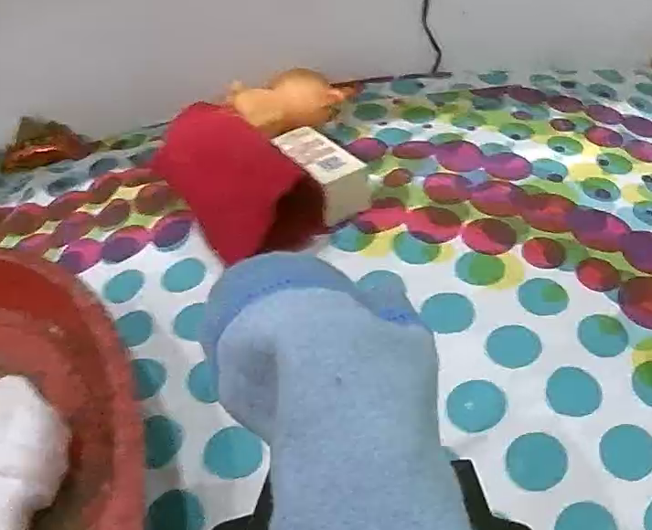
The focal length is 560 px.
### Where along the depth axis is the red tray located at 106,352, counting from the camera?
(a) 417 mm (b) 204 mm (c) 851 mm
b

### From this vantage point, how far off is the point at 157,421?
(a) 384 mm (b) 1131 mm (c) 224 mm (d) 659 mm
c

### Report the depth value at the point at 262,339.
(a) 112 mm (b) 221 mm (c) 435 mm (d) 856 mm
a

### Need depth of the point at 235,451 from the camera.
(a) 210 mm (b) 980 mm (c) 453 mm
a

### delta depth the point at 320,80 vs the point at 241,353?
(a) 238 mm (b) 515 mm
a

